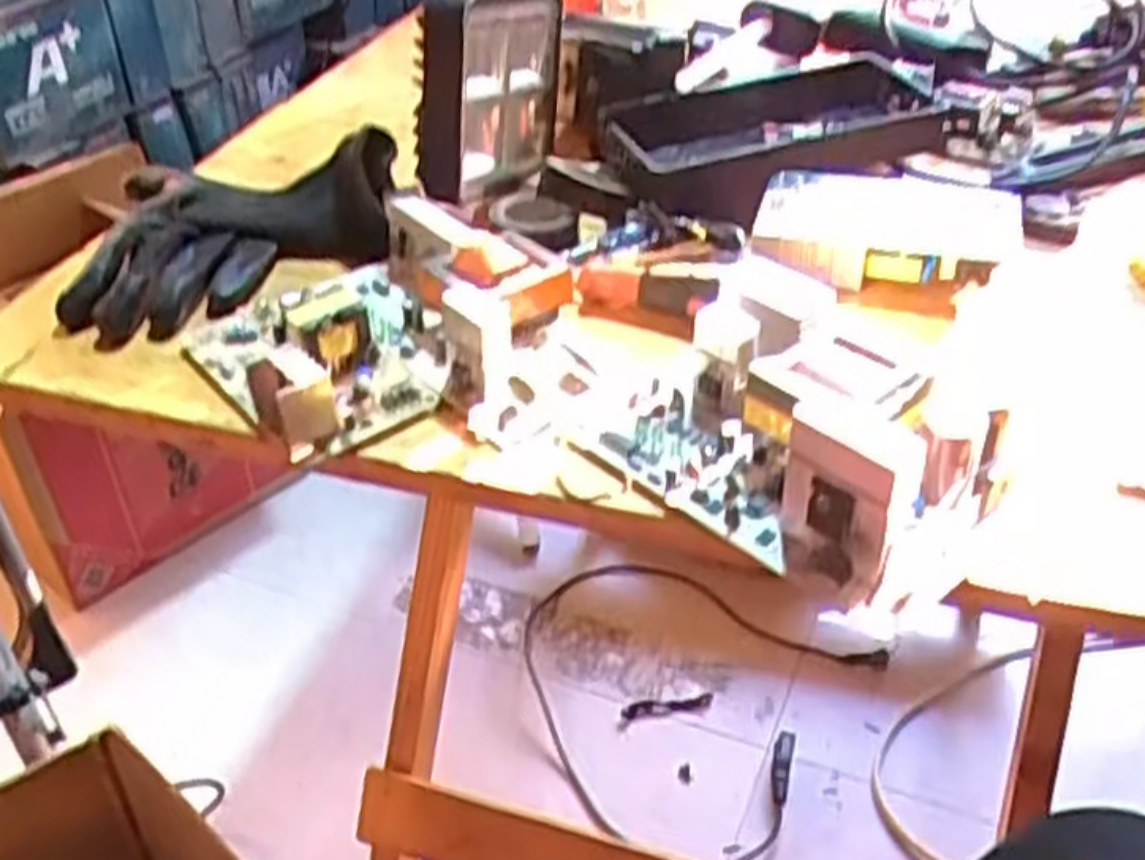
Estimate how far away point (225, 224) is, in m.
0.542
